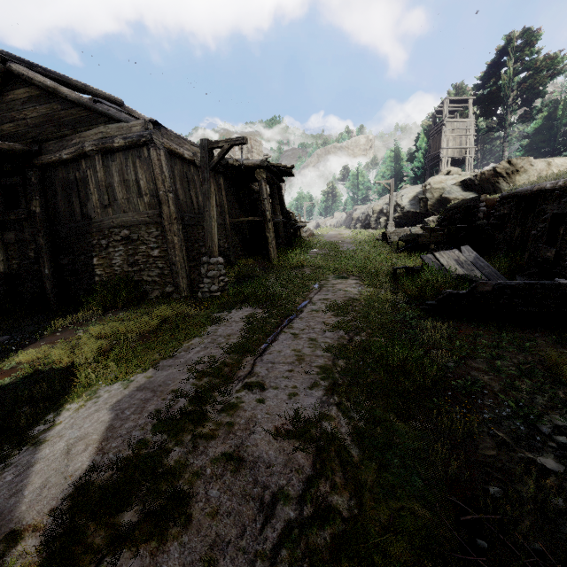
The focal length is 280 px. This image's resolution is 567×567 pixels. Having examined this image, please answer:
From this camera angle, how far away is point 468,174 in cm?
2477

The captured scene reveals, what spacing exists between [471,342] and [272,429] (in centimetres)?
399

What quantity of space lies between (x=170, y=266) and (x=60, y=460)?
276 inches

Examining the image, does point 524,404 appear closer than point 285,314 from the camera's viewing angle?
Yes

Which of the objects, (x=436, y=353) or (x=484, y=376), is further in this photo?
(x=436, y=353)

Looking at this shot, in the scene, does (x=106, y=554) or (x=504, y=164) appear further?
(x=504, y=164)

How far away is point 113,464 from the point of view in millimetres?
2812

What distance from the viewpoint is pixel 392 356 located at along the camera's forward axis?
14.6 feet

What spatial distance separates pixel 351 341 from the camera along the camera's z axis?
5195mm

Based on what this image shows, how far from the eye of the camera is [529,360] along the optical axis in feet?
14.8

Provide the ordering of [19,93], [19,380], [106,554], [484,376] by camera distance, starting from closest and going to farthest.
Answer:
[106,554]
[484,376]
[19,380]
[19,93]

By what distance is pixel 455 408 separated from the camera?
3557 millimetres

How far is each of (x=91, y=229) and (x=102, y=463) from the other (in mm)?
9180

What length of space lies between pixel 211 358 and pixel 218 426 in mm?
1694

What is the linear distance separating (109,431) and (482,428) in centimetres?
429

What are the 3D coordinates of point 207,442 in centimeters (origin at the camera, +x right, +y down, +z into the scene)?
(-83, 173, 309)

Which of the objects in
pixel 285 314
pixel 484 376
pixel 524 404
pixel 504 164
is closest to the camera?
pixel 524 404

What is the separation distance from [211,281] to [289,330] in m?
3.94

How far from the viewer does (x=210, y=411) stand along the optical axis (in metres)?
3.60

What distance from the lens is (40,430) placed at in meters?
3.43

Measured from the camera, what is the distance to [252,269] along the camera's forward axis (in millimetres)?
11898

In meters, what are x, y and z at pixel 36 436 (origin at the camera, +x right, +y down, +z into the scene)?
(-2.88, 1.79, 3.31)

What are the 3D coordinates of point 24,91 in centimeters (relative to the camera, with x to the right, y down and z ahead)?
(-873, -646, 955)
